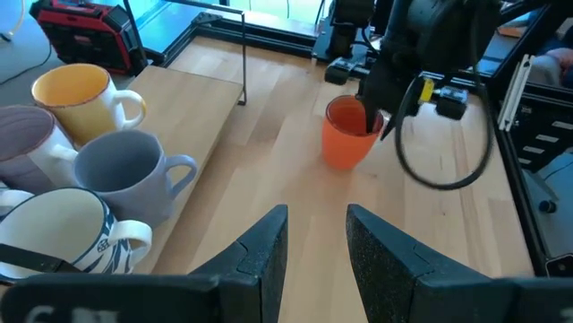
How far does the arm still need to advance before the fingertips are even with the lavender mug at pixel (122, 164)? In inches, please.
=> 8.7 in
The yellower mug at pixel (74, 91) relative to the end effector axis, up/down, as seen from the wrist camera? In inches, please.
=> up 0.7 in
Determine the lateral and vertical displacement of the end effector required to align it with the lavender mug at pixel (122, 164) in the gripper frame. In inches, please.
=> left 8.1 in, then down 2.4 in
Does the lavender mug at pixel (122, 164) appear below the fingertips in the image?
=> no
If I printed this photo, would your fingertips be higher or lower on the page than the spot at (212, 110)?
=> lower
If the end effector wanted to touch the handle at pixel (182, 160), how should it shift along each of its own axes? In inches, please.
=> left 5.2 in, then down 2.0 in, then forward 8.4 in
